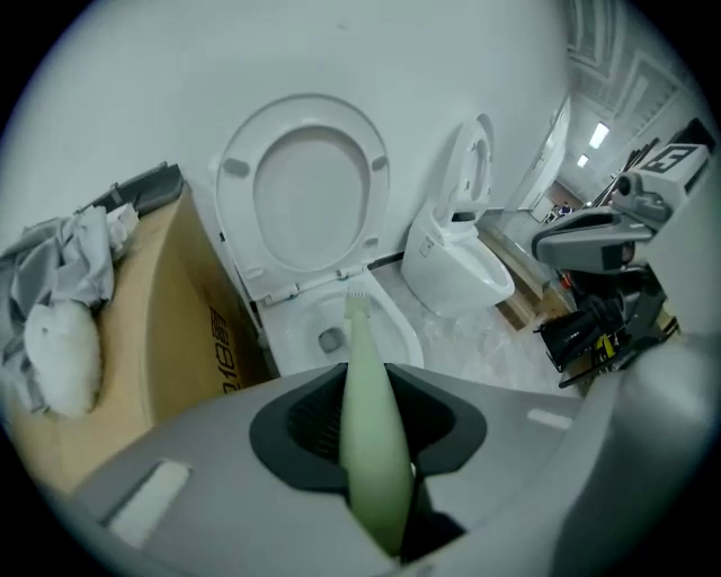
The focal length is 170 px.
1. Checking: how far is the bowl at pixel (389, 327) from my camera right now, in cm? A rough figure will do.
about 49 centimetres
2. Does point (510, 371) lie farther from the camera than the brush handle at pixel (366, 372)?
yep
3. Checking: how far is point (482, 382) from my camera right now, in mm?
about 741 millimetres
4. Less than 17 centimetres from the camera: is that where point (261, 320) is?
nope
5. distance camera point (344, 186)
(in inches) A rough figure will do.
about 13 inches
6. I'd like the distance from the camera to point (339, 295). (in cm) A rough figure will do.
about 51 centimetres
